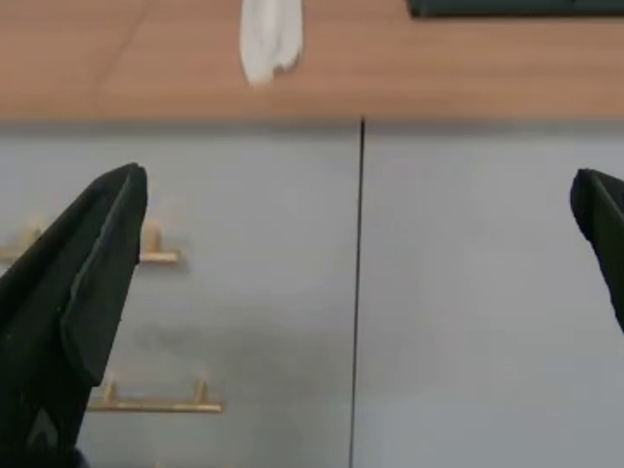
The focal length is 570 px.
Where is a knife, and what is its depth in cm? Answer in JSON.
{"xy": [270, 16], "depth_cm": 37.1}
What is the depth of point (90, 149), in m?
0.355
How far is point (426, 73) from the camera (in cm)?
33.9
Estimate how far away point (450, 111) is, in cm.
32.1
